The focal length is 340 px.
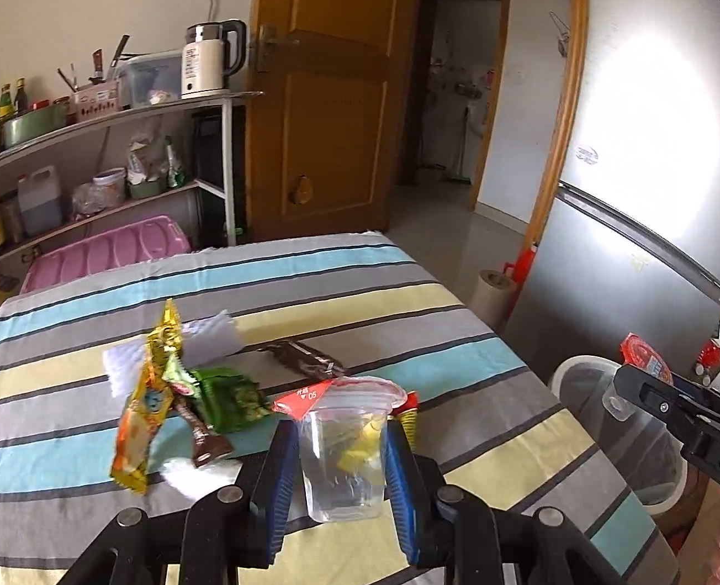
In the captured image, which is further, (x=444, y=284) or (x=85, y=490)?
(x=444, y=284)

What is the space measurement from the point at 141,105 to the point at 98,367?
97.7 centimetres

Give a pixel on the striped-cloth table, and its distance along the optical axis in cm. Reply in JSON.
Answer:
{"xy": [356, 280], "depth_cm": 38.4}

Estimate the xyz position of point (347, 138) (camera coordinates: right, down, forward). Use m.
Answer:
(-0.045, -0.656, 1.339)

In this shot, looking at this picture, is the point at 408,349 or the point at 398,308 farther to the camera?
the point at 398,308

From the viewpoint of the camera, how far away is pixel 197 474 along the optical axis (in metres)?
0.148

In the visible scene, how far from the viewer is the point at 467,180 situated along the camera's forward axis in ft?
11.167

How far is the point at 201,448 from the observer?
164 mm

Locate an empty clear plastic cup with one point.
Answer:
(343, 452)

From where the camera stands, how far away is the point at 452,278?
60.21 inches

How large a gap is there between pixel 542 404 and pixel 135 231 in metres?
1.128

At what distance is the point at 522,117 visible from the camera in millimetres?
2001

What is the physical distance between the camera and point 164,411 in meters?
0.185

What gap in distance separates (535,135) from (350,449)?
2.546 metres

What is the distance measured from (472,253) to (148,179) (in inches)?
63.31

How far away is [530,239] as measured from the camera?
1.207 meters

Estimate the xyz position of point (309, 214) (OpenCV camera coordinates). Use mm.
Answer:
(-207, -329, 1389)

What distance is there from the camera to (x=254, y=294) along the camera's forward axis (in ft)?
1.117

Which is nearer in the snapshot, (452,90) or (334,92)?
(334,92)
